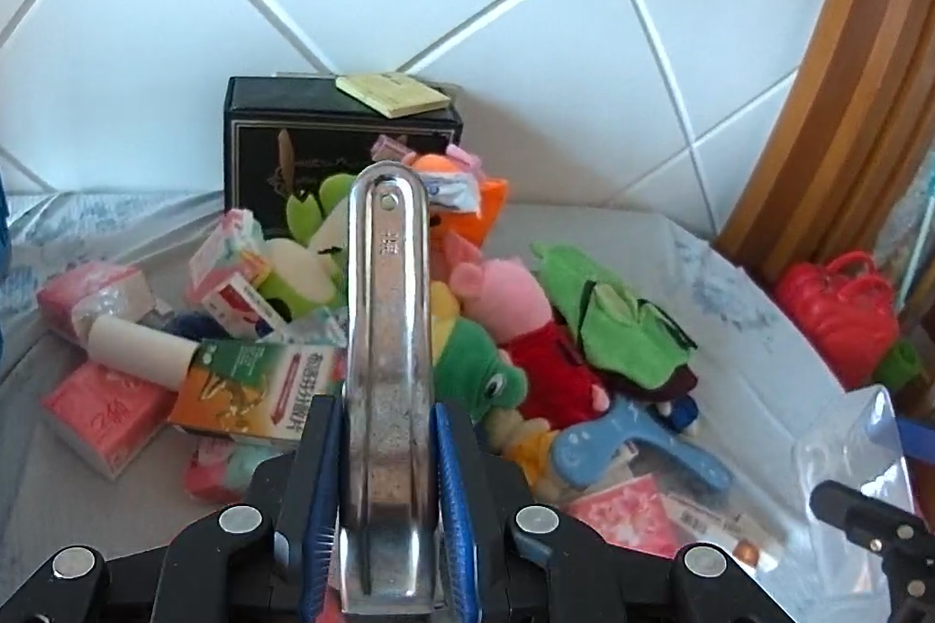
> Suppose a cable pulls the pink pig plush and the metal clip toward the lens at the same speed. Does the metal clip arrive first?
Yes
> Cropping in from just one edge, from which edge, bottom or top, would the metal clip survive longer than the pink pig plush?
Top
